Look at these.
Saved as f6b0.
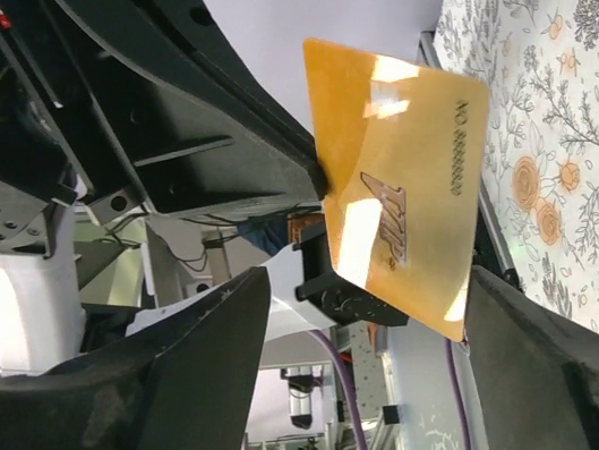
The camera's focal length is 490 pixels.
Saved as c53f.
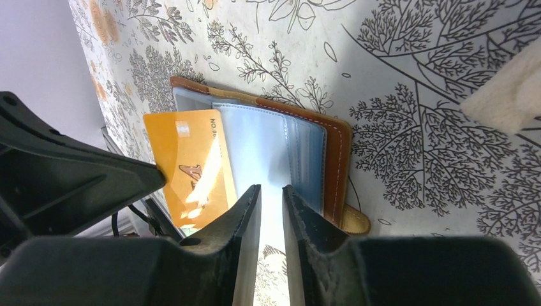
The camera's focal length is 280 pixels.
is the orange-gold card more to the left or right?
left
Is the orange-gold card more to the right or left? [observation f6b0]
right
